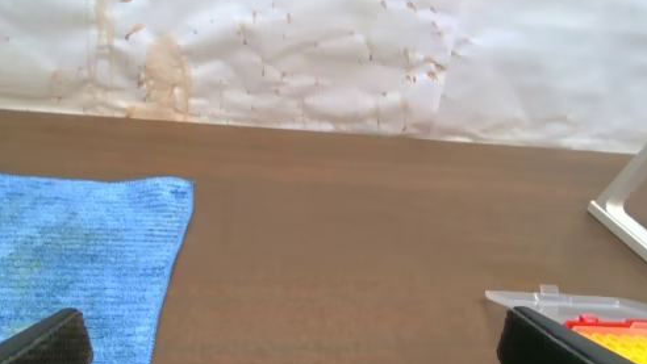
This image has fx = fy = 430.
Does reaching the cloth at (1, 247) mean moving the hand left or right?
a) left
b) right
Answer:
a
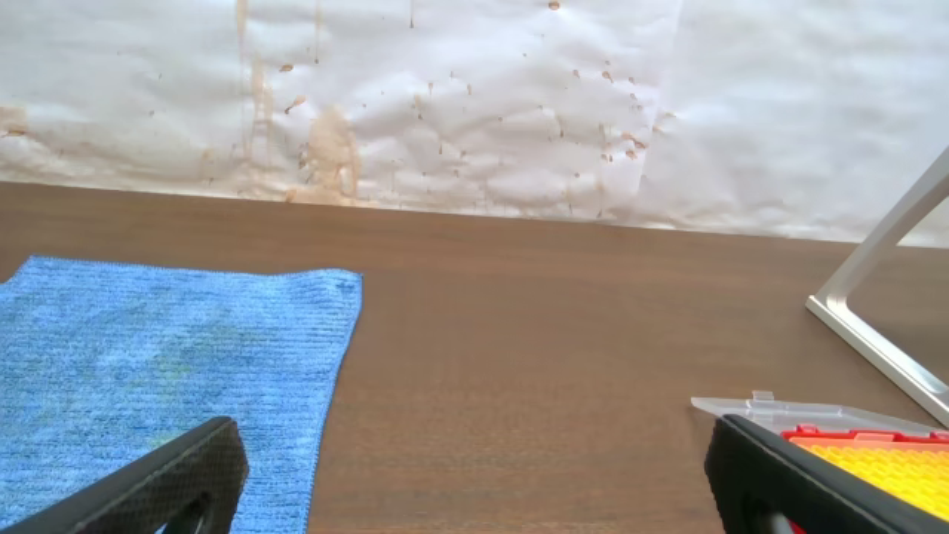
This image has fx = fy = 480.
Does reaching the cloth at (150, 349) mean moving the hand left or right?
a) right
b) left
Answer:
b
